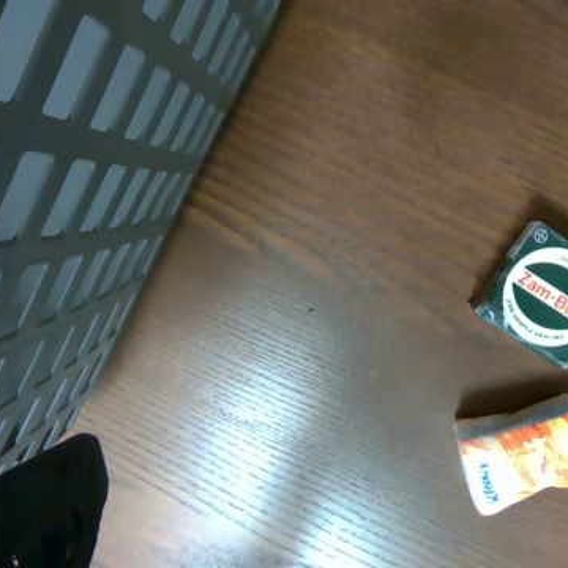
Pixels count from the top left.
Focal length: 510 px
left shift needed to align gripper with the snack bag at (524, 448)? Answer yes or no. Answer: No
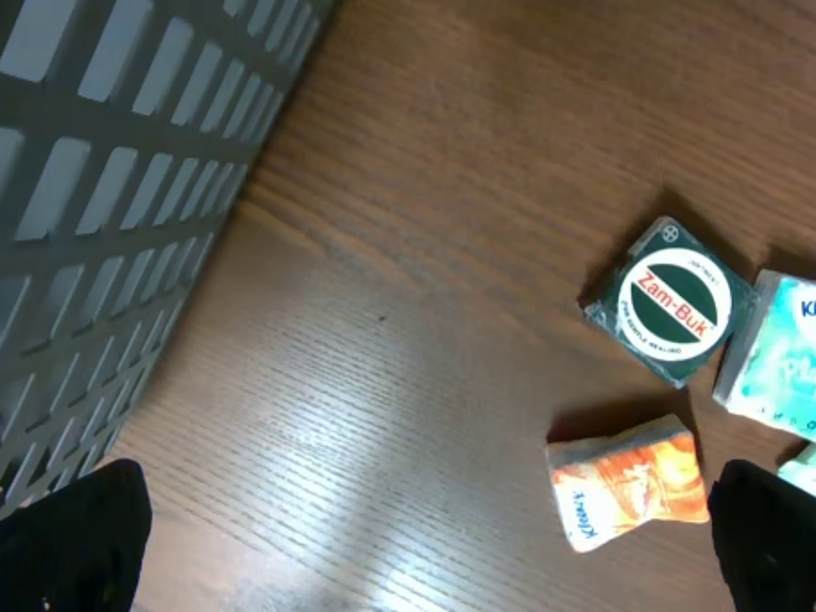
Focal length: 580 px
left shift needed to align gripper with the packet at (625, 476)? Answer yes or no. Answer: No
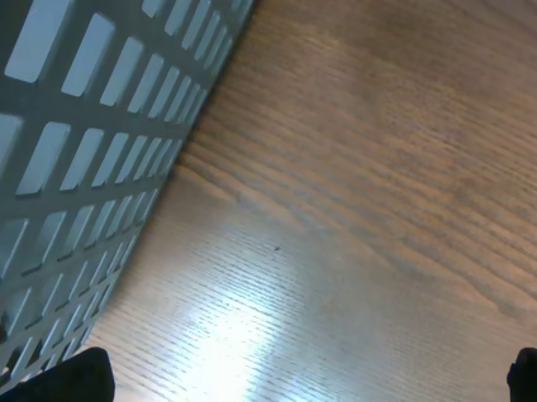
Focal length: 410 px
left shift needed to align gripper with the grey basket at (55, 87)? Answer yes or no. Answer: Yes
